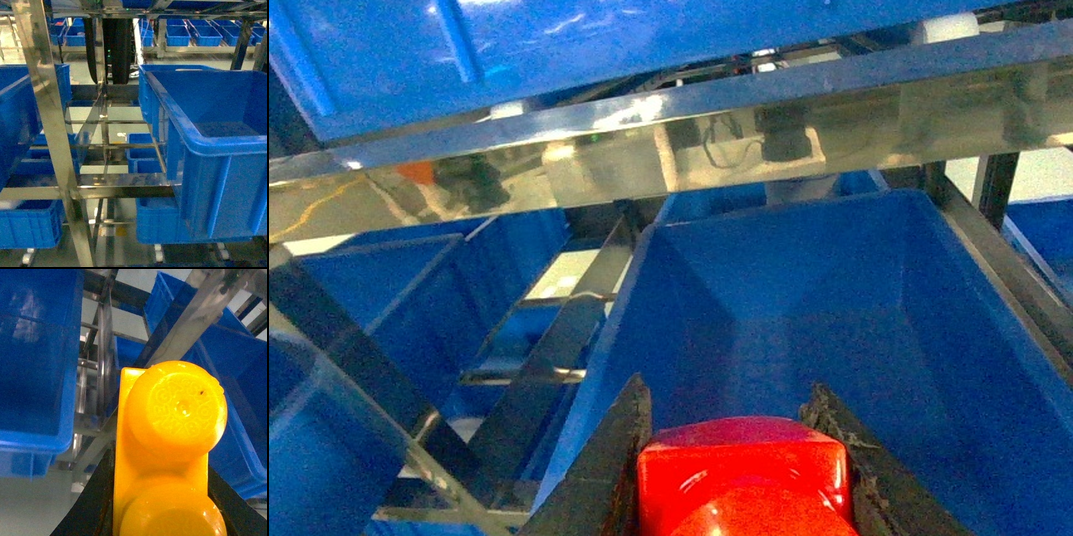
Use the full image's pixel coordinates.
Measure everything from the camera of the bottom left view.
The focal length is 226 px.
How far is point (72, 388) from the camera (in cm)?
31.5
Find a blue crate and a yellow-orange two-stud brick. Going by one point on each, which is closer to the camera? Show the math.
Blue crate: pixel (7, 363), depth ≈ 50.3 cm
Yellow-orange two-stud brick: pixel (168, 452), depth ≈ 6.3 cm
Compare the depths: 6.3 < 50.3
Answer: yellow-orange two-stud brick
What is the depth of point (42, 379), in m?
0.509
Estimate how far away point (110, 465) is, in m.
0.074
